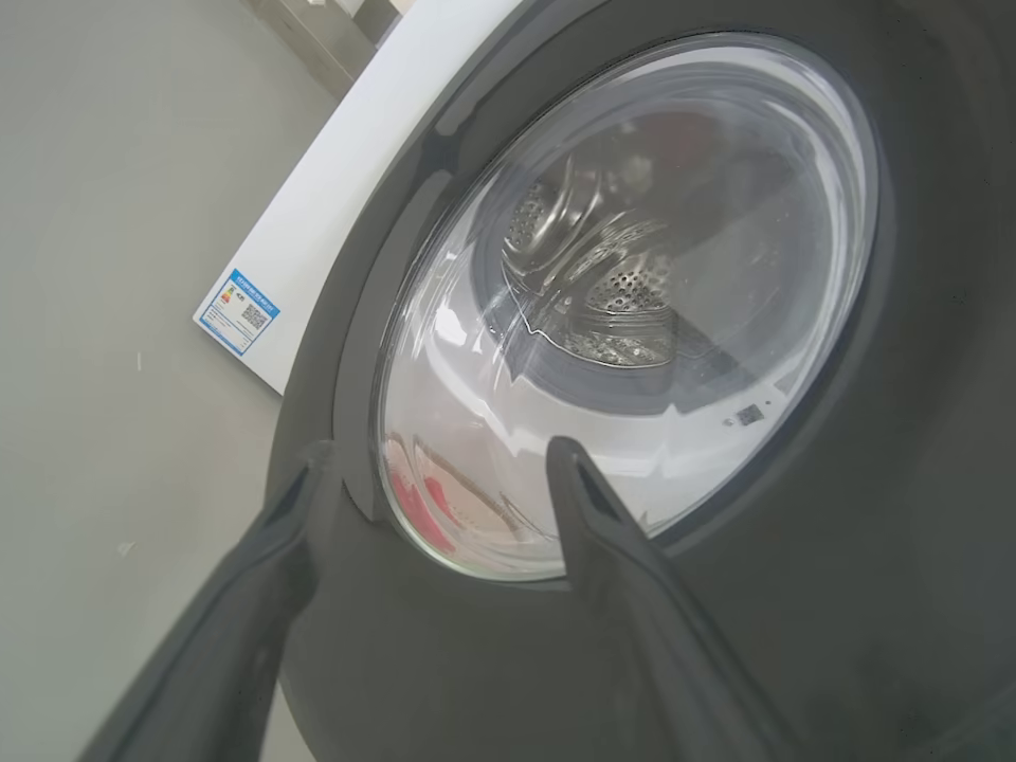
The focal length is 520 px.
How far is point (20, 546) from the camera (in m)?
0.47
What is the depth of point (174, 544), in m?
0.56
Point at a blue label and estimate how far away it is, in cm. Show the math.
Pixel: (237, 311)
Endpoints: (215, 294), (262, 334)
Size in the image = sqrt((262 - 215)**2 + (334 - 294)**2) = 62 px
Actual size ~ 7.6 cm
Distance = focal length * actual size / size in the image = 520 * 7.6 / 62 = 63.7 cm
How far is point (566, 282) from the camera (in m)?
0.57
